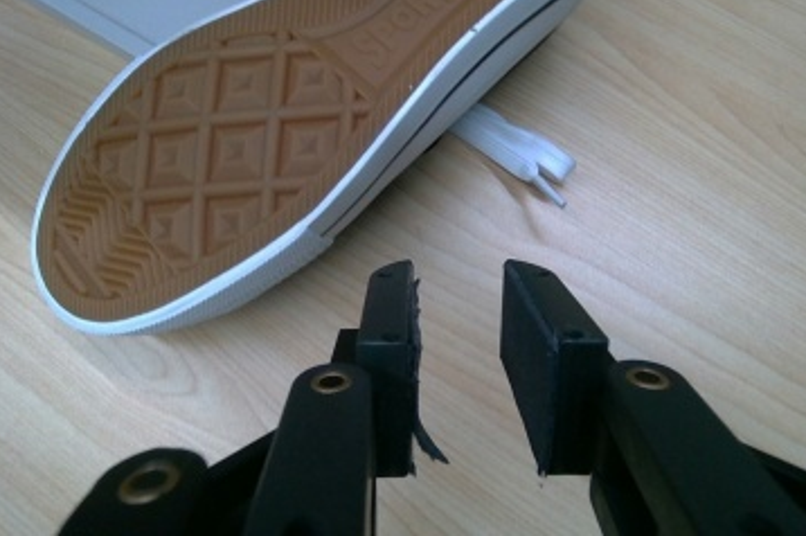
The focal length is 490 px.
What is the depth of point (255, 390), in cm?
18.6
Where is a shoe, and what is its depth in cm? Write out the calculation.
Pixel: (248, 136)
Edge pixels: (195, 27), (365, 204)
Apparent span = √((365 − 195)² + (204 − 27)²) = 245 px
Real span ≈ 8.4 cm
Distance from the camera = focal length × real span ÷ apparent span = 490 × 8.4 ÷ 245 = 16.8 cm
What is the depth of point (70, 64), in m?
0.230
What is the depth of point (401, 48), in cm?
15.4
